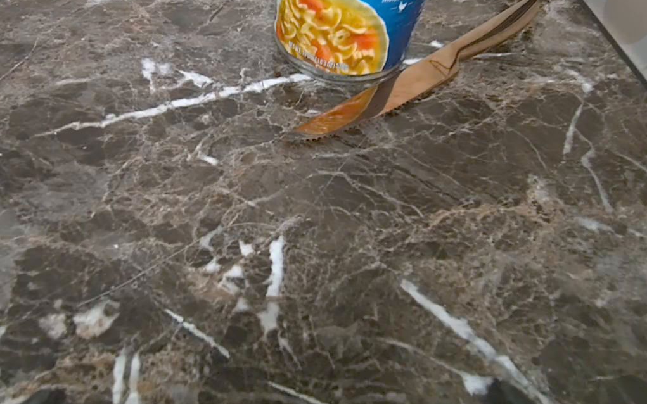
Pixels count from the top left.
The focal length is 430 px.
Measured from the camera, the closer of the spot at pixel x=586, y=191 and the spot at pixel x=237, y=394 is the spot at pixel x=237, y=394.
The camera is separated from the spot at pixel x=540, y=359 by 18 cm.
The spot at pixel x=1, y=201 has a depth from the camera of 17 cm.
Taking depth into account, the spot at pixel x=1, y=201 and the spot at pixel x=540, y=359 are 23 cm apart.
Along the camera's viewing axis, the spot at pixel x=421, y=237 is 20 cm out.
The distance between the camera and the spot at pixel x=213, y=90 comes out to 23 cm.
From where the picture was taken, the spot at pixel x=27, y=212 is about 17 cm away.
